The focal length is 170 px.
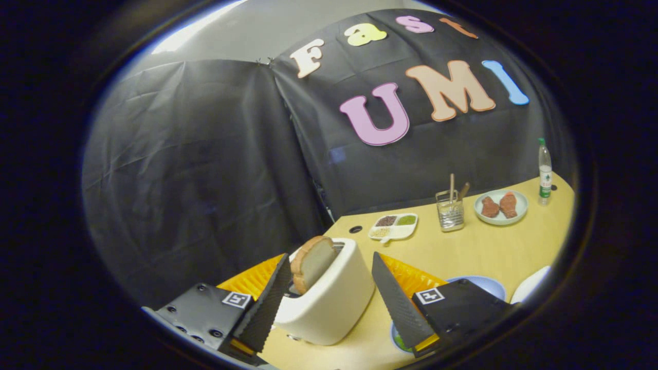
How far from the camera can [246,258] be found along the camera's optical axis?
1.831 feet

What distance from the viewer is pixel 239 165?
622 mm

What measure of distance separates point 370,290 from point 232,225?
1.775 ft

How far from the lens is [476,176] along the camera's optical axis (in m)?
0.563

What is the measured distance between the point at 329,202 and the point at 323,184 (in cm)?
12.0

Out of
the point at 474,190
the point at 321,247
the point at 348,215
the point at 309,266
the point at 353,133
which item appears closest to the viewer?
the point at 309,266

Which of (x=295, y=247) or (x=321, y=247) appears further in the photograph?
(x=295, y=247)

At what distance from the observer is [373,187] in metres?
0.850

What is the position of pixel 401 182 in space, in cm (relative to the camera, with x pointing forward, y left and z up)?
(77.4, -33.1, 5.0)

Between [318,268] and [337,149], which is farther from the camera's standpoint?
[337,149]

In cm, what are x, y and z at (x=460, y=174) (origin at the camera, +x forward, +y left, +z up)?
(60.7, -58.3, 9.0)

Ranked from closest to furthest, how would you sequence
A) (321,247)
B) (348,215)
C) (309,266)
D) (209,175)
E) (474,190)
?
1. (309,266)
2. (321,247)
3. (209,175)
4. (474,190)
5. (348,215)

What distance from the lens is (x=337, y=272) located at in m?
0.206

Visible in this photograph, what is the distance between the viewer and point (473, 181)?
1.896 ft

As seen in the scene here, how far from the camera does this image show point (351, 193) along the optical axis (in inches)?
36.21

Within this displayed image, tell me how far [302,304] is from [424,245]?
0.379 metres

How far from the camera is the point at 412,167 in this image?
72.5 centimetres

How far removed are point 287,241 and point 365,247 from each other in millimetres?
371

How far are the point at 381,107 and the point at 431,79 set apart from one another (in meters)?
0.316

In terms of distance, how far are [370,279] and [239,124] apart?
0.838 metres

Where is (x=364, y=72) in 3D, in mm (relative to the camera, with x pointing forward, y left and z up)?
(637, -160, 696)

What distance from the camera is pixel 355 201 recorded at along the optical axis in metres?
0.925

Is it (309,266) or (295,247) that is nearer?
(309,266)
